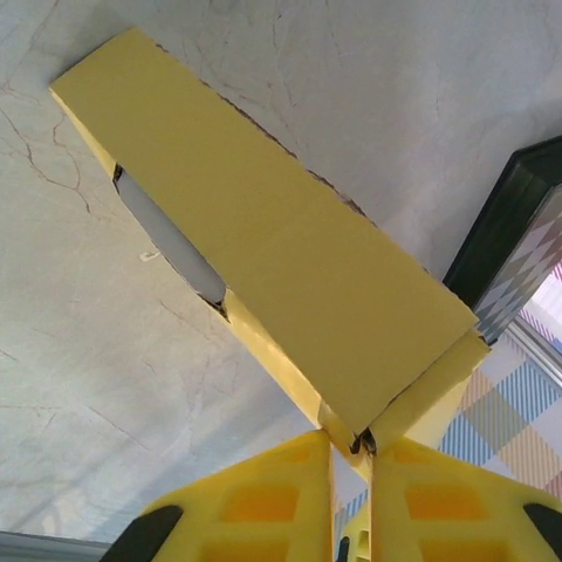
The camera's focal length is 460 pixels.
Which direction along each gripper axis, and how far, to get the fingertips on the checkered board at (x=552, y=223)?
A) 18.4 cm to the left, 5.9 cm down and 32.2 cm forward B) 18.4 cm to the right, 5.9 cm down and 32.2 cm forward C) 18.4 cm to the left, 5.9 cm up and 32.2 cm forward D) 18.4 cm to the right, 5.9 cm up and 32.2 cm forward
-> B) 18.4 cm to the right, 5.9 cm down and 32.2 cm forward
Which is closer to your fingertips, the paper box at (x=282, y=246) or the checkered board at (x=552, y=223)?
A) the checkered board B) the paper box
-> B) the paper box
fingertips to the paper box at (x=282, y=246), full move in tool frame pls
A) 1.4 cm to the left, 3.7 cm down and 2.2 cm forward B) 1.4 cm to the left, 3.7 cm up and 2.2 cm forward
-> B) 1.4 cm to the left, 3.7 cm up and 2.2 cm forward
